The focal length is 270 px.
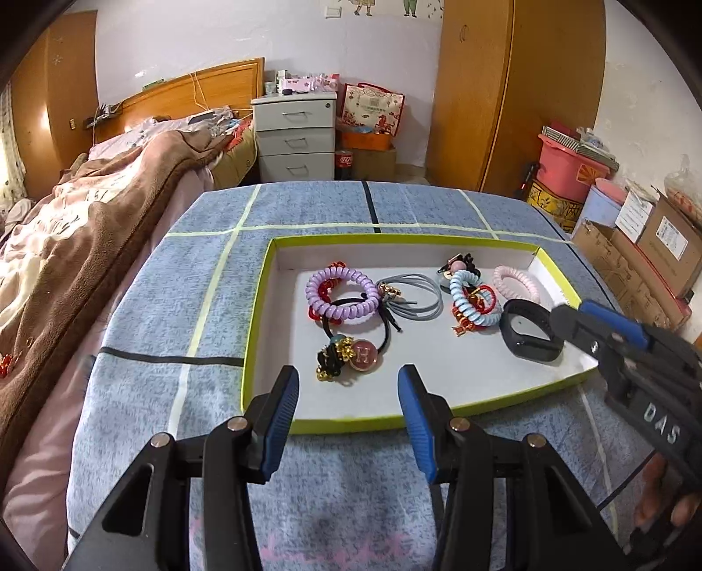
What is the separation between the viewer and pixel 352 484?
0.402 ft

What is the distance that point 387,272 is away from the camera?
0.769 ft

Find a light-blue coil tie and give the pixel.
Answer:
[474, 302]

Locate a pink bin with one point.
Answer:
(566, 167)

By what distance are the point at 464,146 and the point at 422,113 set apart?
60.7 centimetres

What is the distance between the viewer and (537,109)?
640 millimetres

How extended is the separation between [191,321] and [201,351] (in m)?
0.03

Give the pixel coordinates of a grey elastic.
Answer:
[412, 296]

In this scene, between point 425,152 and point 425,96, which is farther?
point 425,152

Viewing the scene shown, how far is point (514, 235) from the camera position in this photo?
302 mm

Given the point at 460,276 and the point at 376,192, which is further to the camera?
the point at 376,192

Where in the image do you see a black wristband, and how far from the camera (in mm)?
[532, 351], 169 mm

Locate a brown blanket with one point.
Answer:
(88, 245)

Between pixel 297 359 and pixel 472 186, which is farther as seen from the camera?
pixel 472 186

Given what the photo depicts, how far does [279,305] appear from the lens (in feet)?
0.67

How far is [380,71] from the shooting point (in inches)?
45.61

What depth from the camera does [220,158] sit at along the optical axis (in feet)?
2.76

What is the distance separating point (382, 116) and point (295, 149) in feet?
1.86

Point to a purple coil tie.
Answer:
(340, 294)

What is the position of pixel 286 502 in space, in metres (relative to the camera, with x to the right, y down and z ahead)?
(-0.032, 0.108, 0.114)

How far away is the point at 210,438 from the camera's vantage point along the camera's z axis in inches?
2.61

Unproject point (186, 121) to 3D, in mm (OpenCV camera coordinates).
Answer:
(-894, -1012, 1052)

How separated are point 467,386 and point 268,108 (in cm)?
129.5
